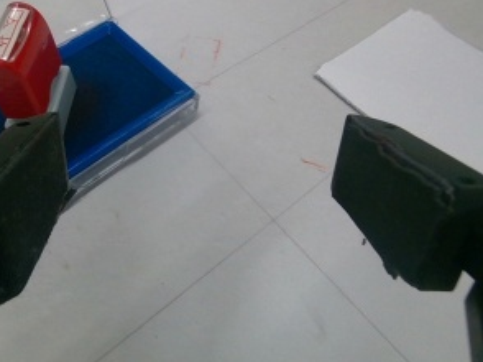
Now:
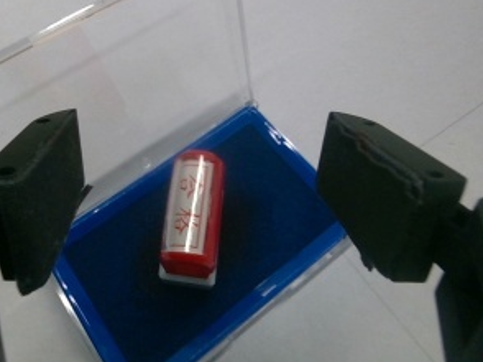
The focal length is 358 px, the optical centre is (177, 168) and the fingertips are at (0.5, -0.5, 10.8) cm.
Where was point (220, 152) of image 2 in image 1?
[81, 55]
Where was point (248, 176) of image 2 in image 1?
[102, 70]
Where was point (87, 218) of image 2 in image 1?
out of view
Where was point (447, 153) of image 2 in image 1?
[281, 55]
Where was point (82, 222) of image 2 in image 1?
out of view
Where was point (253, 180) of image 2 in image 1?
[106, 72]
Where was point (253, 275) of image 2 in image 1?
[96, 136]
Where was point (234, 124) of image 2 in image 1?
[94, 34]
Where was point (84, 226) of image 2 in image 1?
out of view
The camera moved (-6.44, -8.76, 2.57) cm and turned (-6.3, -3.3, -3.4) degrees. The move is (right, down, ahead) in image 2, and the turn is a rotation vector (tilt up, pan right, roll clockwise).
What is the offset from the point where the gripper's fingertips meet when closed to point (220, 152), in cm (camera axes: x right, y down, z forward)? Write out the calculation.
Same point in image 1: (81, 55)
Lens distortion: small
With the camera's turn undone = (81, 55) rotated by (6.3, 3.3, 3.4) degrees = (107, 7)
Shift in y = 7 - 152 = -145 px
Pixels from centre = 7 - 168 = -161 px
Depth = (focal length · move down - pixels from centre · move ahead) / shift = (358 · (-8.76) - (-161) · 2.57) / (-145) = (-3136.08 - (-413.77)) / (-145) = -2722.31 / (-145) = 18.8 cm
Right of the camera = (x - centre x) · depth / focal length = (220 - 177) · 18.8 / 358 = 2.3 cm
Down from the camera = (y - centre y) · depth / focal length = (152 - 168) · 18.8 / 358 = -0.8 cm
From the fingertips = (right, down, depth) - fingertips = (2.3, -0.8, 18.8) - (0.5, -0.5, 10.8) = (1.8, -0.3, 8.0) cm
Would the fingertips close on that exact spot? no
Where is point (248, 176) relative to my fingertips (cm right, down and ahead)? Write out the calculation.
Same point in image 1: (102, 70)
Lens distortion: small
With the camera's turn undone = (102, 70) rotated by (6.3, 3.3, 3.4) degrees = (128, 24)
Shift in y = 24 - 176 = -152 px
Pixels from centre = 24 - 168 = -144 px
Depth = (focal length · move down - pixels from centre · move ahead) / shift = (358 · (-8.76) - (-144) · 2.57) / (-152) = (-3136.08 - (-370.08)) / (-152) = -2766 / (-152) = 18.2 cm
Right of the camera = (x - centre x) · depth / focal length = (248 - 177) · 18.2 / 358 = 3.6 cm
Down from the camera = (y - centre y) · depth / focal length = (176 - 168) · 18.2 / 358 = 0.4 cm
From the fingertips = (right, down, depth) - fingertips = (3.6, 0.4, 18.2) - (0.5, -0.5, 10.8) = (3.1, 0.9, 7.4) cm
Would the fingertips close on that exact spot? no
